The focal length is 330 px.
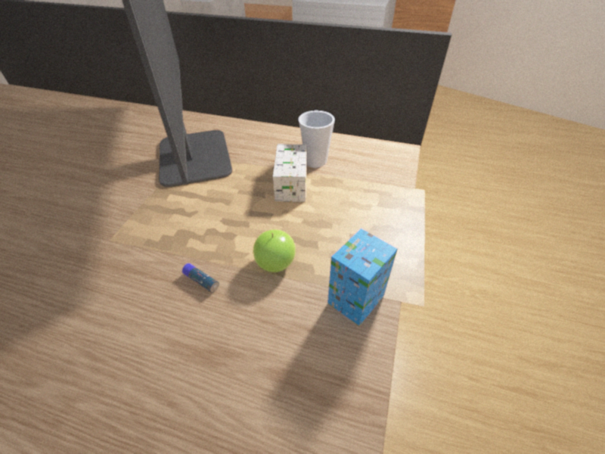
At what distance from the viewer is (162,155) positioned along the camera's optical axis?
2.757 ft

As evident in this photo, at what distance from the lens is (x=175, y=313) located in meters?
0.538

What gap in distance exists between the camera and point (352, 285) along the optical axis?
1.527 feet

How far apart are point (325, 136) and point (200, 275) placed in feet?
1.337

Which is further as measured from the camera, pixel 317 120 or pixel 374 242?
pixel 317 120

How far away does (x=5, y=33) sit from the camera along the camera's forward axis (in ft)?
3.860

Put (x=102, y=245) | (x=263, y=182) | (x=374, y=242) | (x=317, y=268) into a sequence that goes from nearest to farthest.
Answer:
1. (x=374, y=242)
2. (x=317, y=268)
3. (x=102, y=245)
4. (x=263, y=182)

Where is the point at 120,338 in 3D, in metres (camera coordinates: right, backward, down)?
(-0.277, -0.508, 0.170)

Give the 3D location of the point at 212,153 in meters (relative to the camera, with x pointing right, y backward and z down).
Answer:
(-0.227, -0.843, -0.185)

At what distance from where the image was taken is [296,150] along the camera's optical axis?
29.27 inches

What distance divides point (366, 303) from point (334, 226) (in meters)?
0.222

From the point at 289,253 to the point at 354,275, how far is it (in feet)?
0.475

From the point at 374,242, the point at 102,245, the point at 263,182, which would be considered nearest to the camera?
the point at 374,242

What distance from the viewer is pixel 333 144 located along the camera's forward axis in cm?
88.6

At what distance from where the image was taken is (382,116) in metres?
0.970

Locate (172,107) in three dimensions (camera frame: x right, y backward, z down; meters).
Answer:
(-0.215, -0.550, -0.198)

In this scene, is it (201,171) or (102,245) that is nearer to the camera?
(102,245)

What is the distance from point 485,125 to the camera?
92.33 inches

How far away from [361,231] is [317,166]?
0.358 m

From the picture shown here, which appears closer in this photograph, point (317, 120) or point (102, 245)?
point (102, 245)

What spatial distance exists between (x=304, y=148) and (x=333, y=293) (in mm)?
367

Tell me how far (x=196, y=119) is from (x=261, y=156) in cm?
28.6

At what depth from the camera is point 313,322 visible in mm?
524
